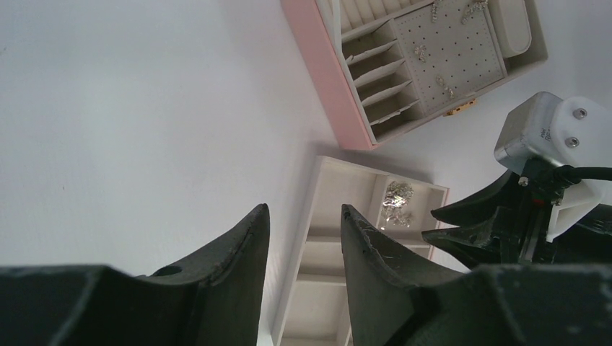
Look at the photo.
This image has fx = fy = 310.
Work out how far the jewelry seen at x=398, y=202 is from the camera's viewpoint. Answer in mm. Roughly is fine.

385 millimetres

How long would a straight line from the point at x=216, y=324 to the jewelry seen at x=398, y=202 be? Answer in mm. Roughly is fine.

348 millimetres

Tell me whether the point at x=576, y=255 is closer to the camera than the point at x=543, y=305. Return a boolean.

false

The point at x=216, y=324 vs the point at x=432, y=114: is the first one nearer the camera? Return a boolean.

true

Can you tell me which is farther away, the point at x=193, y=265 or the point at x=134, y=139?

the point at x=134, y=139

